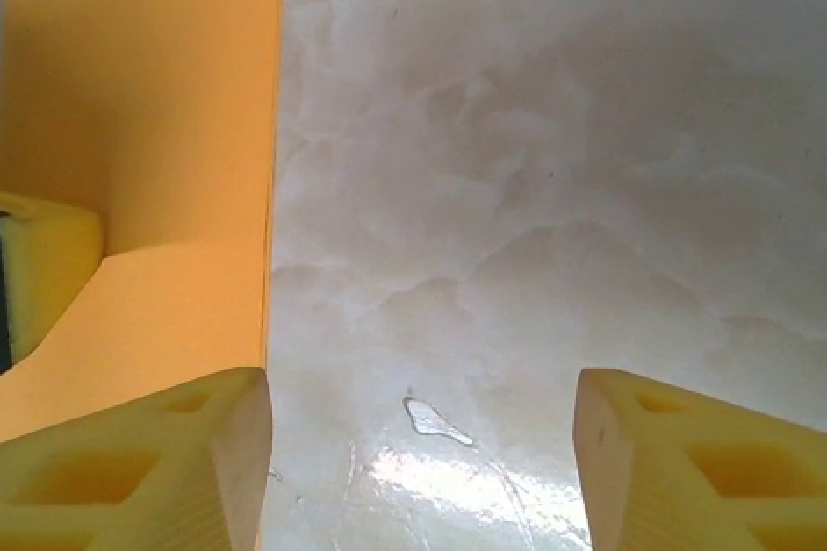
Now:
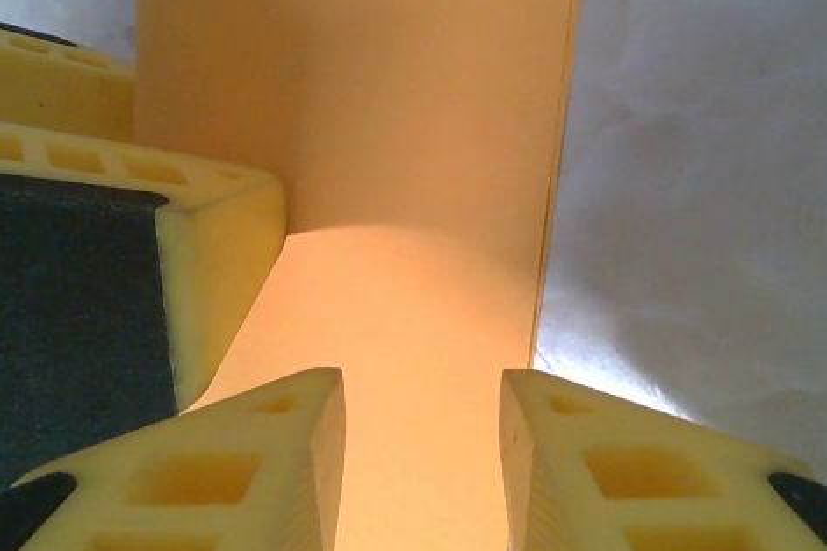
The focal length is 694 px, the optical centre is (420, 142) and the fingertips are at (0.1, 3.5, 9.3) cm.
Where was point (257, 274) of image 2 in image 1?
[77, 278]
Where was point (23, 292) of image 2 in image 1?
out of view
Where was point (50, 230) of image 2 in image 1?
out of view
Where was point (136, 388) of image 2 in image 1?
out of view
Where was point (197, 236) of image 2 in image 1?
[30, 238]
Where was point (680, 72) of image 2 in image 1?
[328, 116]
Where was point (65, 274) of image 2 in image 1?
out of view
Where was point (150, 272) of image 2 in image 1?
out of view
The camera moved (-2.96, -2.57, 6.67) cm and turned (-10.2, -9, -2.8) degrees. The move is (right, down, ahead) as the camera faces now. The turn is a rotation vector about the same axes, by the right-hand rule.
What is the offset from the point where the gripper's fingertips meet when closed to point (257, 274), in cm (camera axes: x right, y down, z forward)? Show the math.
In image 1: (77, 278)
Lens distortion: small
With the camera's turn undone = (77, 278) rotated by (10.2, 9, 2.8) degrees = (205, 135)
Disparity in y = 135 - 274 = -139 px
Pixels from centre = 135 - 142 = -7 px
Depth = (focal length * move down - pixels from centre * move ahead) / disparity = (694 * (-2.57) - (-7) * 6.67) / (-139) = (-1783.58 - (-46.69)) / (-139) = -1736.89 / (-139) = 12.5 cm
Right of the camera = (x - centre x) * depth / focal length = (257 - 420) * 12.5 / 694 = -2.9 cm
Down from the camera = (y - centre y) * depth / focal length = (274 - 142) * 12.5 / 694 = 2.4 cm
From the fingertips = (right, down, depth) - fingertips = (-2.9, 2.4, 12.5) - (0.1, 3.5, 9.3) = (-3.0, -1.1, 3.2) cm
If I closed now, would that point be between the fingertips? no
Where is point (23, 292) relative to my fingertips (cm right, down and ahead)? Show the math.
In image 1: out of view, so can't triangulate
Depth by eye: about 8.5 cm
Right of the camera = (x - centre x) * depth / focal length = (23 - 420) * 8.5 / 694 = -4.9 cm
Down from the camera = (y - centre y) * depth / focal length = (292 - 142) * 8.5 / 694 = 1.8 cm
From the fingertips = (right, down, depth) - fingertips = (-4.9, 1.8, 8.5) - (0.1, 3.5, 9.3) = (-5.0, -1.7, -0.8) cm
If I closed now, would that point be between the fingertips? no
